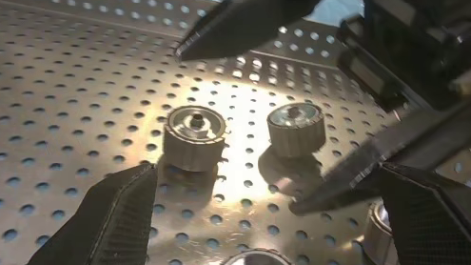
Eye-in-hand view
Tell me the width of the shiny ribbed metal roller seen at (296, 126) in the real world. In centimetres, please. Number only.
3.3
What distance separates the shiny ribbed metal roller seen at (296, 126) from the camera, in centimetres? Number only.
22.4
